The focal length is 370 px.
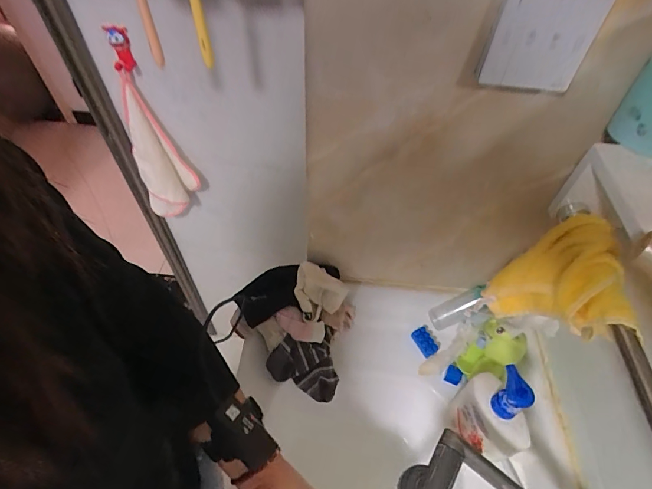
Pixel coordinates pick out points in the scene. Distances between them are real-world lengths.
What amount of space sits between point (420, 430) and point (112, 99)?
31.53 inches

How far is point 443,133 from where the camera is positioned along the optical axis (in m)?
0.447

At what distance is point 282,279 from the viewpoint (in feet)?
2.137

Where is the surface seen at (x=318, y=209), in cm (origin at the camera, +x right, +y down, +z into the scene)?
(-1.0, -5.2, 56.0)

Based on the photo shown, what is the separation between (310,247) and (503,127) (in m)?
0.338

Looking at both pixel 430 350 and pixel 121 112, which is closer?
pixel 430 350

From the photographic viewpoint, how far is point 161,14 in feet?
1.868

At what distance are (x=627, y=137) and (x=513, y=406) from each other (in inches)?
12.17

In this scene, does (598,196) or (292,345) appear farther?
(292,345)

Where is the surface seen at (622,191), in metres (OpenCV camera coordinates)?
(0.272, -0.049, 0.340)

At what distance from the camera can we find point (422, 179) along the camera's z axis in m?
0.509

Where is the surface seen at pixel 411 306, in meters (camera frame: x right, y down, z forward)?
(0.157, 0.114, 0.688)

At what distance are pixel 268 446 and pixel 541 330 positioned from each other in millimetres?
421

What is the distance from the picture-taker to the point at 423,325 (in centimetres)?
68.3

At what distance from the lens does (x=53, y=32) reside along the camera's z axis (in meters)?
0.617

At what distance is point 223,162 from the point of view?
2.736ft

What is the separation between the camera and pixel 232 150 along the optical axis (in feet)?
2.636

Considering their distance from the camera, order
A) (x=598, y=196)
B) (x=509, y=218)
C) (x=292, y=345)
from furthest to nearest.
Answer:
(x=292, y=345), (x=509, y=218), (x=598, y=196)

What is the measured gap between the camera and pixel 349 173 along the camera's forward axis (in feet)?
1.704

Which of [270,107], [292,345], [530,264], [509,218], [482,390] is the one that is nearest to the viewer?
[530,264]

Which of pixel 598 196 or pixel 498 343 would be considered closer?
pixel 598 196

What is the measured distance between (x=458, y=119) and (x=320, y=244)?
28.8 centimetres

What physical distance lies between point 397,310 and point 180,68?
57.3 centimetres
